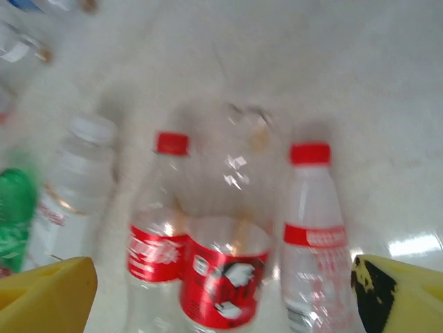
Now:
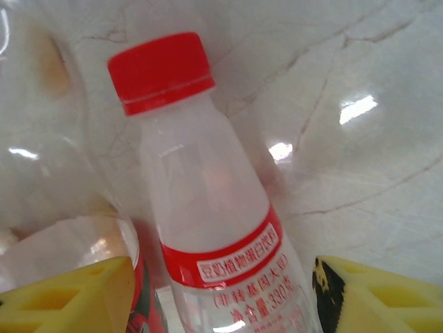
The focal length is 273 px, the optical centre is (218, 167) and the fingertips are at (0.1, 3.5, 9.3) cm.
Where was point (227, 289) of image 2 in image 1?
[318, 250]
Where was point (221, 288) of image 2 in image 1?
[315, 248]
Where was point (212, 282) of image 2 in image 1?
[311, 243]
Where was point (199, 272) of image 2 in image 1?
[307, 238]
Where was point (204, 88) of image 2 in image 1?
[326, 165]
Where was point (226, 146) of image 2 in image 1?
[330, 190]
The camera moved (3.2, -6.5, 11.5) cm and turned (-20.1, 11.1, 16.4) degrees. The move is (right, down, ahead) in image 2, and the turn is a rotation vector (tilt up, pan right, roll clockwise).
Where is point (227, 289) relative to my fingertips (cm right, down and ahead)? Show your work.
In image 1: (318, 250)
Lens distortion: small
Corrected for the turn = (318, 250) rotated by (20.1, -11.1, -16.4) degrees = (264, 129)
Shift in y = 129 − 289 = -160 px
Pixels from centre = 129 − 167 = -38 px
Depth = (focal length × move down − pixels from centre × move ahead) / shift = (273 × (-6.5) − (-38) × 11.5) / (-160) = (-1774.5 − (-437)) / (-160) = -1337.5 / (-160) = 8.4 cm
Right of the camera = (x − centre x) × depth / focal length = (227 − 218) × 8.4 / 273 = 0.3 cm
Down from the camera = (y − centre y) × depth / focal length = (289 − 167) × 8.4 / 273 = 3.8 cm
From the fingertips = (right, down, depth) − fingertips = (0.3, 3.8, 8.4) − (0.1, 3.5, 9.3) = (0.2, 0.3, -0.9) cm
Would closing now pinch that exact spot? yes
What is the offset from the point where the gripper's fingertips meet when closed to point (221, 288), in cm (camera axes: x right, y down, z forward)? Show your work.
In image 1: (315, 248)
Lens distortion: small
Corrected for the turn = (315, 248) rotated by (20.1, -11.1, -16.4) degrees = (261, 128)
Shift in y = 128 − 288 = -160 px
Pixels from centre = 128 − 167 = -39 px
Depth = (focal length × move down − pixels from centre × move ahead) / shift = (273 × (-6.5) − (-39) × 11.5) / (-160) = (-1774.5 − (-448.5)) / (-160) = -1326 / (-160) = 8.3 cm
Right of the camera = (x − centre x) × depth / focal length = (221 − 218) × 8.3 / 273 = 0.1 cm
Down from the camera = (y − centre y) × depth / focal length = (288 − 167) × 8.3 / 273 = 3.7 cm
From the fingertips = (right, down, depth) − fingertips = (0.1, 3.7, 8.3) − (0.1, 3.5, 9.3) = (0.0, 0.2, -1.0) cm
Would closing now pinch that exact spot? yes
